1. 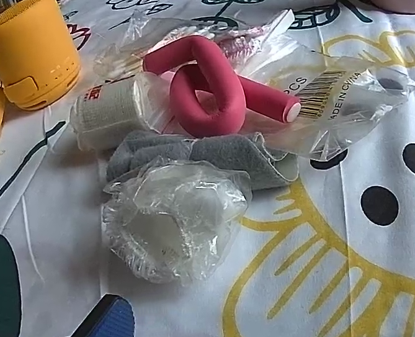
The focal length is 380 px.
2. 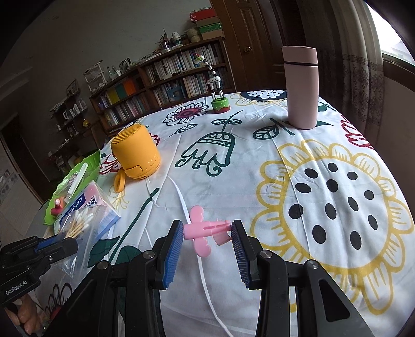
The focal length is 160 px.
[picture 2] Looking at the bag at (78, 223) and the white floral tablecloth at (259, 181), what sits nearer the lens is the bag.
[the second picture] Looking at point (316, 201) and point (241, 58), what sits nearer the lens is point (316, 201).
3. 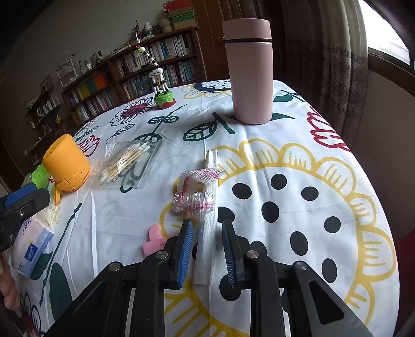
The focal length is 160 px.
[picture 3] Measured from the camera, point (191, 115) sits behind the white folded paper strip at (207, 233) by 5.9 inches.
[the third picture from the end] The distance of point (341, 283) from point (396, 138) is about 3.3 inches.
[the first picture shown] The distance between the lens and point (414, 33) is 9.4 inches.
